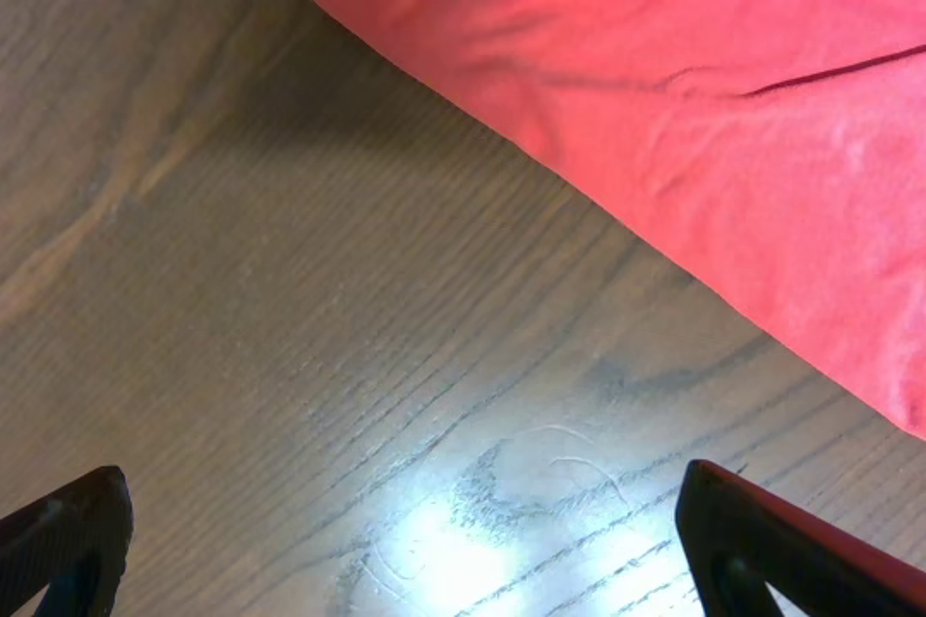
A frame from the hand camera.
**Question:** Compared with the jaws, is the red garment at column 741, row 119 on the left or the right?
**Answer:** Right

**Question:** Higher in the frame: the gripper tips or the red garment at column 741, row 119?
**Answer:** The red garment at column 741, row 119

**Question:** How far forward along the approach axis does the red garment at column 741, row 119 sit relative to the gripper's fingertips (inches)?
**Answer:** 5.9 inches

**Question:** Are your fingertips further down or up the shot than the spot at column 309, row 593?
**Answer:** Up

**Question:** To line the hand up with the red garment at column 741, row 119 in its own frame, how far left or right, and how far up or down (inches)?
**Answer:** 5.1 inches right, then 1.9 inches up

